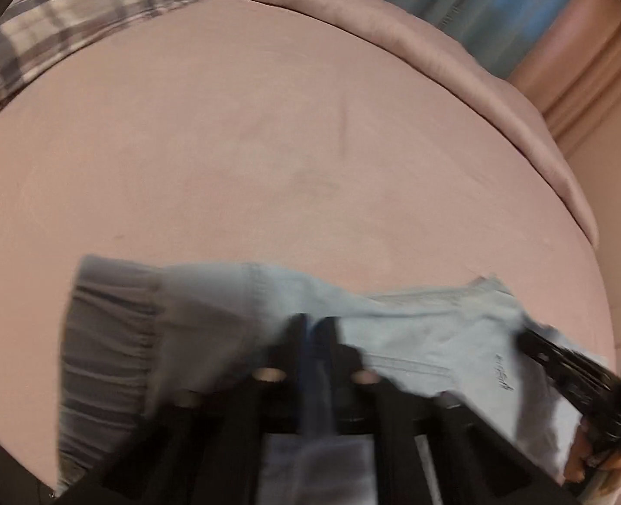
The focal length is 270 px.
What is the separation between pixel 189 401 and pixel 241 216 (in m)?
0.096

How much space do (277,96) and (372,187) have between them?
4.50 inches

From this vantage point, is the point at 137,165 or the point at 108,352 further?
the point at 137,165

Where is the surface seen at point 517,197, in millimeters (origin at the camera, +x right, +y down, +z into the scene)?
(322, -89, 318)

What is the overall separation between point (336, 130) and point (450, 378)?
0.684 ft

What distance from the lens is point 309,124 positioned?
0.640ft

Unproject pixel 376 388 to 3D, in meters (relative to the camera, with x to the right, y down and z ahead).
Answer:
(0.020, 0.040, 0.071)

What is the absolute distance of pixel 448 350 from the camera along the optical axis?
161 mm

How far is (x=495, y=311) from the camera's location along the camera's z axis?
0.187m

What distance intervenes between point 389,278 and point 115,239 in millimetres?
152

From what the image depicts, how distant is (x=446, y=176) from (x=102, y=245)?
11.24 inches

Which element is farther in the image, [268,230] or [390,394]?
[268,230]

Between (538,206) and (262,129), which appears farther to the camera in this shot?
(538,206)

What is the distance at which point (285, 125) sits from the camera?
18.5 cm

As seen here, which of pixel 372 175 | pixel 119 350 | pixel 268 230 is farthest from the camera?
pixel 372 175

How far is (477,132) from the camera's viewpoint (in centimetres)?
37.1

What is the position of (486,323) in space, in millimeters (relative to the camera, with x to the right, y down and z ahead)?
(146, 58, 182)

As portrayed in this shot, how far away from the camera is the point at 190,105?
16.4 cm

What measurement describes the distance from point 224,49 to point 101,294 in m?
0.274

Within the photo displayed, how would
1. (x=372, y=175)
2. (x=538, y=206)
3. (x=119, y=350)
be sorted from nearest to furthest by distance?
(x=119, y=350)
(x=372, y=175)
(x=538, y=206)

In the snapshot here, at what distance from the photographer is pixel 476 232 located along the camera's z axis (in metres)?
0.214

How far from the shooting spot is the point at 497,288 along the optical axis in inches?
7.62

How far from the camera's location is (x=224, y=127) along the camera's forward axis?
16.4 cm
